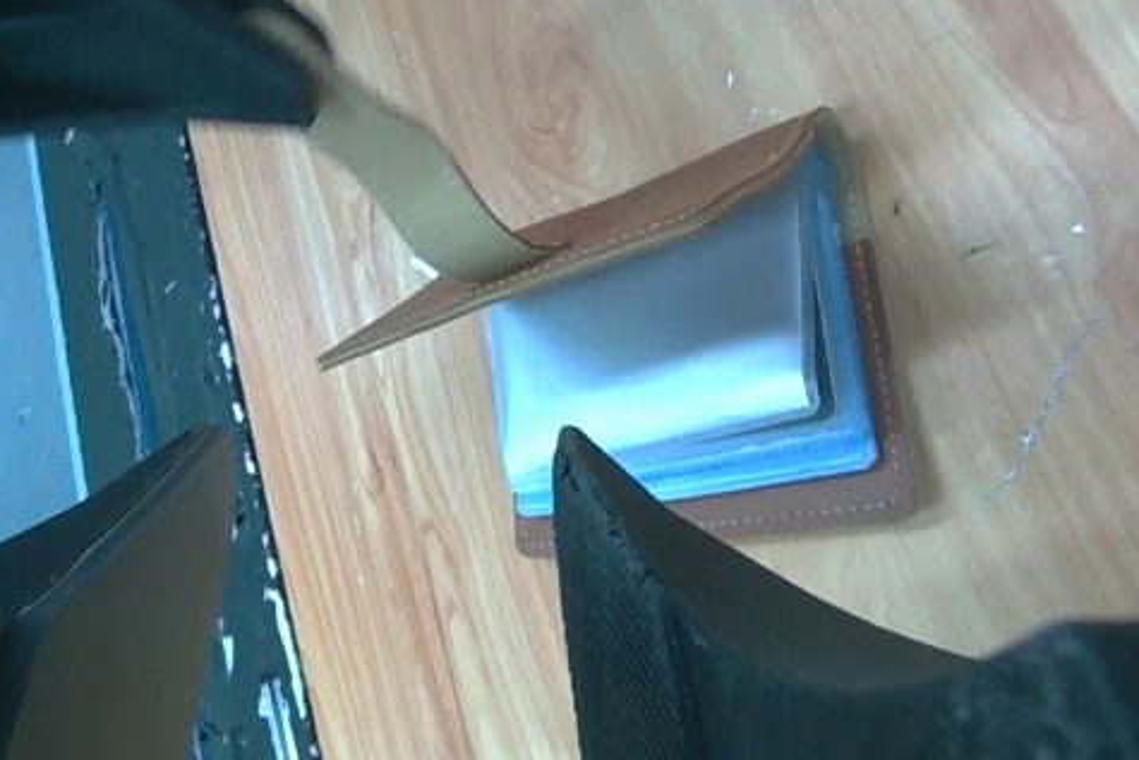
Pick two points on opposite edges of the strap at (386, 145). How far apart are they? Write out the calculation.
Actual size ≈ 1.5 cm
Opposite edges: (356, 176), (412, 120)
Size in the image = √((412 − 356)² + (176 − 120)²) = 79 px
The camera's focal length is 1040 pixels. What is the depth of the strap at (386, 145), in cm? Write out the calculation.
Depth = focal length × actual size / size in the image = 1040 × 1.5 / 79 = 19.7 cm
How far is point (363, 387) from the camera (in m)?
0.329
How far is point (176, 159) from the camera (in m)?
0.427
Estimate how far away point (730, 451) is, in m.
0.223
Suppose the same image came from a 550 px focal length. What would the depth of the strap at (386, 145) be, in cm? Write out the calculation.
Depth = focal length × actual size / size in the image = 550 × 1.5 / 79 = 10.4 cm
